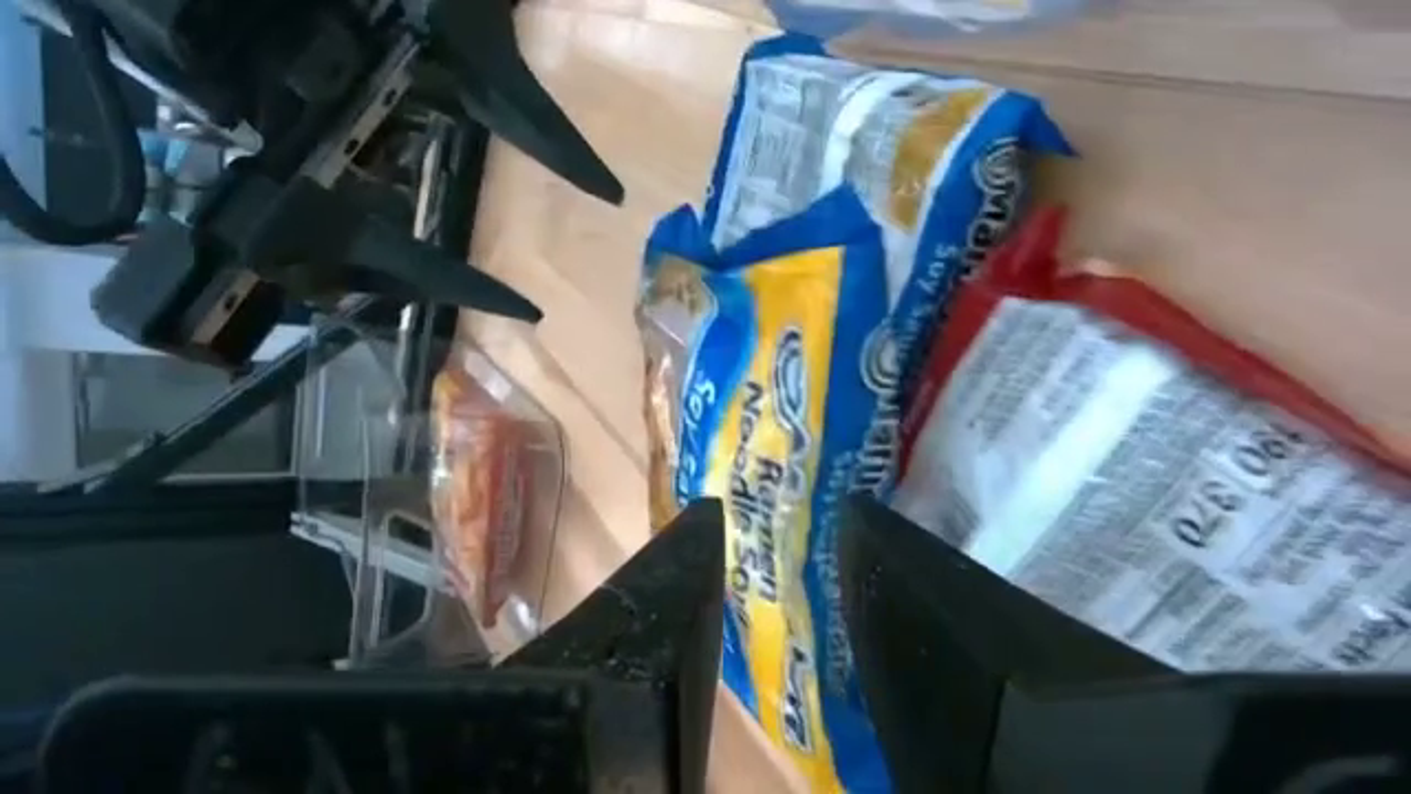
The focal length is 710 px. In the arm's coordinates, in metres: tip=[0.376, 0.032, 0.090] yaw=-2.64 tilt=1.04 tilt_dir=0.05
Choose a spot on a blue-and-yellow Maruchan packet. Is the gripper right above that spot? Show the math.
Blue-and-yellow Maruchan packet: at (761, 309)
Spot straight below the gripper: (1014, 498)
Gap right in the image ~ -0.054 m
Gap up in the image ~ 0.043 m
Image right, in the arm's axes = (cos(yaw), sin(yaw)) = (cos(-2.64), sin(-2.64)) = (-0.877, -0.481)
Image up, in the arm's axes = (-sin(yaw), cos(yaw)) = (0.481, -0.877)
Move = gap right * image right + gap up * image up = -0.054 * (-0.877, -0.481) + 0.043 * (0.481, -0.877) = (0.068, -0.012) m
Goal = tip + move = (0.376, 0.032) + (0.068, -0.012) = (0.444, 0.020) m
Length of the move = sqrt(0.068**2 + (-0.012)**2) = 0.069 m
Lined up (within 0.02 m)? 0.069 >= 0.02, so no
